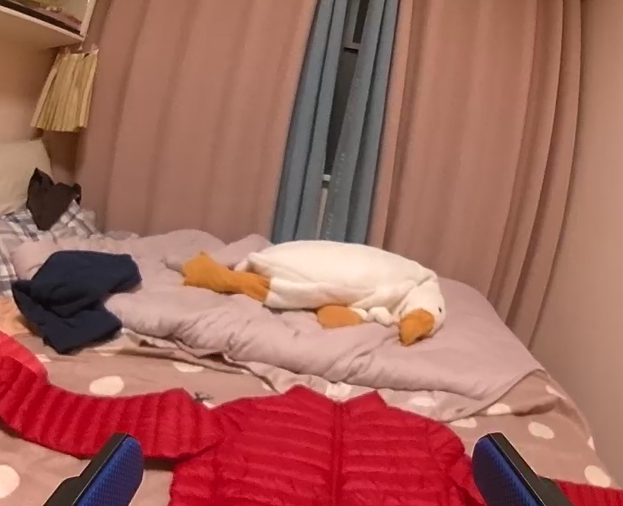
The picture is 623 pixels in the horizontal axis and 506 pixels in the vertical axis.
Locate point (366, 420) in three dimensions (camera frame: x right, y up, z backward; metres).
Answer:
(0.094, -0.281, -0.614)

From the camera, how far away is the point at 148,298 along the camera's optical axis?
3.162ft

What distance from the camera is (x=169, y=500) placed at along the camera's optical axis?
39.2 centimetres

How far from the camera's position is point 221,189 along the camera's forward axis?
1650 millimetres

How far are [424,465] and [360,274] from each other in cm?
58.2

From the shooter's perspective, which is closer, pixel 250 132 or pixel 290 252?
pixel 290 252

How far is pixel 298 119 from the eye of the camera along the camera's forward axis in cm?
155.4

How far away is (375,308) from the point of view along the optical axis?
39.49 inches

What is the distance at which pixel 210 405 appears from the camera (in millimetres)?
653

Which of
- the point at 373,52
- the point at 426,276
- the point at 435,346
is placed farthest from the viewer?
the point at 373,52

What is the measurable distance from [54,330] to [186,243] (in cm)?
76.3

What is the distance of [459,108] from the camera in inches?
59.29

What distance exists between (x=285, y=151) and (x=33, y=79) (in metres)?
1.320

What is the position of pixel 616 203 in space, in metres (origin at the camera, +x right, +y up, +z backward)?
(1.164, 0.252, -1.174)

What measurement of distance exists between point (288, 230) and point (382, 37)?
0.929 metres

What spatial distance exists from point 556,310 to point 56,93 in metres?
2.486

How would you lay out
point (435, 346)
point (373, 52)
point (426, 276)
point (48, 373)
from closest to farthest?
point (48, 373) → point (435, 346) → point (426, 276) → point (373, 52)

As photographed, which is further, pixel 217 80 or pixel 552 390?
pixel 217 80

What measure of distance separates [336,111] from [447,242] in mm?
720

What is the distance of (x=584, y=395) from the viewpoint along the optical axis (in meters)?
1.140

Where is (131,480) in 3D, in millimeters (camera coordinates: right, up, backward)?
(-54, -65, -92)

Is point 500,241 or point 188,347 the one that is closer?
point 188,347

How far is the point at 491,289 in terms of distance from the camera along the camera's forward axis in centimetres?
163.1
